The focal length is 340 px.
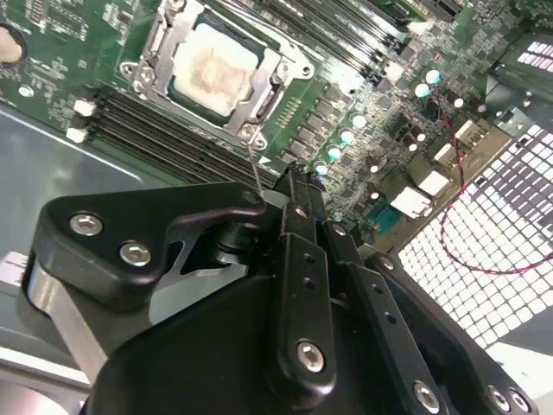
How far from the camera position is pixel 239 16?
0.624 ft

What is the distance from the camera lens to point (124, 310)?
2.69 inches

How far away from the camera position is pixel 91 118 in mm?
214

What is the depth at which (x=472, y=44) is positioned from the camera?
199 mm

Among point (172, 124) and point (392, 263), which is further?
point (172, 124)

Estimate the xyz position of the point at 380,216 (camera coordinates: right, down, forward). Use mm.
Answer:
(80, 8, 260)

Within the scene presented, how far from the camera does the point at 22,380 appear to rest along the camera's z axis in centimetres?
12.9

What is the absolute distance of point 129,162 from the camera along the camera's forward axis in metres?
0.24

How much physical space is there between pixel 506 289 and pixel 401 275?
0.274ft

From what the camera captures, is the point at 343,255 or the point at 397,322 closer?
the point at 397,322

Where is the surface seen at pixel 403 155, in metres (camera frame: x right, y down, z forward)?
(0.090, -0.035, 0.238)

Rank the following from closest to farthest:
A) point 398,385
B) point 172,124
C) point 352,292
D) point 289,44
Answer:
point 398,385 → point 352,292 → point 289,44 → point 172,124

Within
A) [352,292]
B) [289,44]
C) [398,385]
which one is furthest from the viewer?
[289,44]

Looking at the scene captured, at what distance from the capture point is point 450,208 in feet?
0.70

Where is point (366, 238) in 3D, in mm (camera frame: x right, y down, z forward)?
(69, 24, 259)

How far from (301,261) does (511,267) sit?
13.0 centimetres

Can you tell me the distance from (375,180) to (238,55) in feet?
0.42

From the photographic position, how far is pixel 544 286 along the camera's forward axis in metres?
0.14

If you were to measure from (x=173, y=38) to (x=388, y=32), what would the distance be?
122 mm

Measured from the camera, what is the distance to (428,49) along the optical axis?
0.657 ft

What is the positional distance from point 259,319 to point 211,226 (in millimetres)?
40

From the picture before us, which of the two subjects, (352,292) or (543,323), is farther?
(543,323)

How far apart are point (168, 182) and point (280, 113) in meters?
0.10
